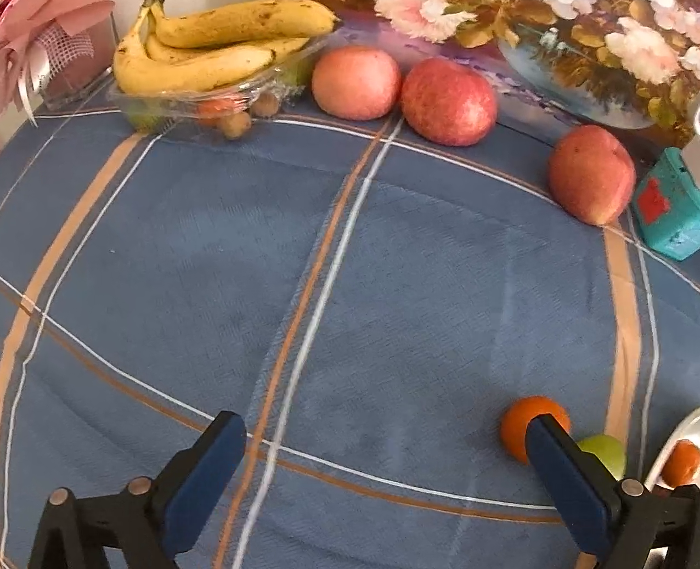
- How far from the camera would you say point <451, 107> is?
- About 0.214 m.
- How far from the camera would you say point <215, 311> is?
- About 0.180 m.
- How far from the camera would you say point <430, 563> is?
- About 0.122 m.
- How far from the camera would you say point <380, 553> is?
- About 0.126 m.
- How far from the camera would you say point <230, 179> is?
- About 0.223 m.
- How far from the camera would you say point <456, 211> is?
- About 0.214 m.
